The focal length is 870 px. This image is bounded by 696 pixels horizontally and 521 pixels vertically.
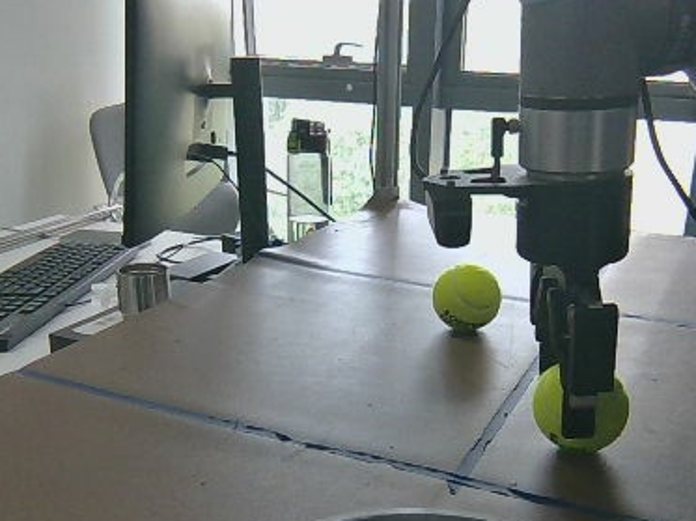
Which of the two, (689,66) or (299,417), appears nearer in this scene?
(689,66)

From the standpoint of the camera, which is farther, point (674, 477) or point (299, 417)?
point (299, 417)

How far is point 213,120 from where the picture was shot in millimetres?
1300

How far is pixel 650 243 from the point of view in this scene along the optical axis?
3.964 ft

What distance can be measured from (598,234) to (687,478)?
18.7 centimetres

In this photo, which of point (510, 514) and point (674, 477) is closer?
point (510, 514)

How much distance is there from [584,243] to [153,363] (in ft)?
1.335

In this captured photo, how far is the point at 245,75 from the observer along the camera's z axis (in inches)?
47.60

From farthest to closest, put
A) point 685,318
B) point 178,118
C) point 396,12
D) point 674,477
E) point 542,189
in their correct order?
point 396,12, point 178,118, point 685,318, point 674,477, point 542,189

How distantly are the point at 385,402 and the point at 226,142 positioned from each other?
73.4cm

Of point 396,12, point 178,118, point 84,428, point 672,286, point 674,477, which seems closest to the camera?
point 674,477

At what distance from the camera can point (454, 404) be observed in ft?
2.280

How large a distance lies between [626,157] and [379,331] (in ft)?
1.222

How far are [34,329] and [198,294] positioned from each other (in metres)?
0.291

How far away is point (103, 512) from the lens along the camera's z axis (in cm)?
53.5

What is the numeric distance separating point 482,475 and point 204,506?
0.188m

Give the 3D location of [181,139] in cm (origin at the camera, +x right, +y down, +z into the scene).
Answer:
(-21.6, -15.7, 115.1)

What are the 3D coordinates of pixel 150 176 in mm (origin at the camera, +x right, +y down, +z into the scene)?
(-233, -98, 1041)

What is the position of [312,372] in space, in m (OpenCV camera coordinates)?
(-0.031, 0.098, 0.757)

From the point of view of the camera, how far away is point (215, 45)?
1.278 m

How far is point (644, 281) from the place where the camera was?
3.379 feet

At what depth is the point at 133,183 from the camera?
0.998 meters

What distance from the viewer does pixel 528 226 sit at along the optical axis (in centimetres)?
55.5
